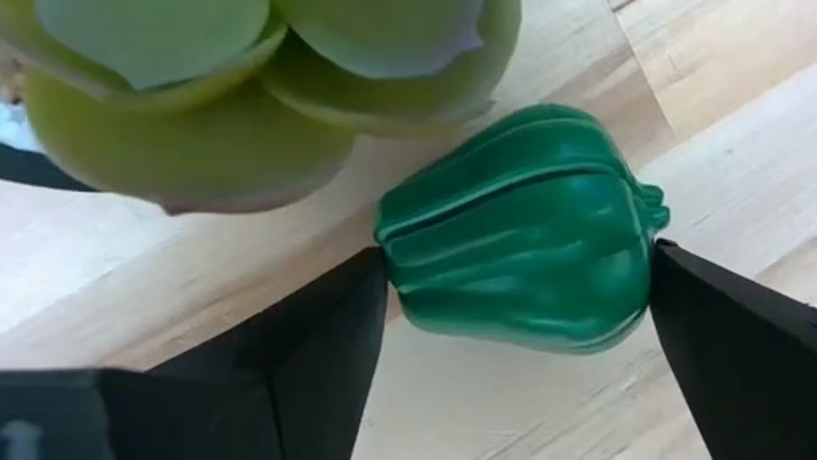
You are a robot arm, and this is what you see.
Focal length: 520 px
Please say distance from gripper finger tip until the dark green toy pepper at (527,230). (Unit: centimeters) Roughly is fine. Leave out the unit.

2

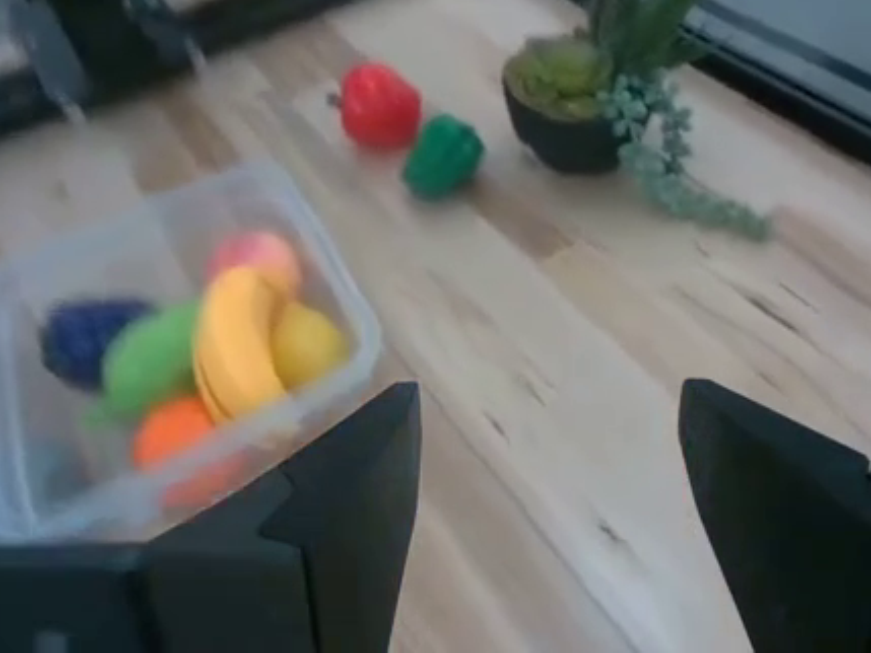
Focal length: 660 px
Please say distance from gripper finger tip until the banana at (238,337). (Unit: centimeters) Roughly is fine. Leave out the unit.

24

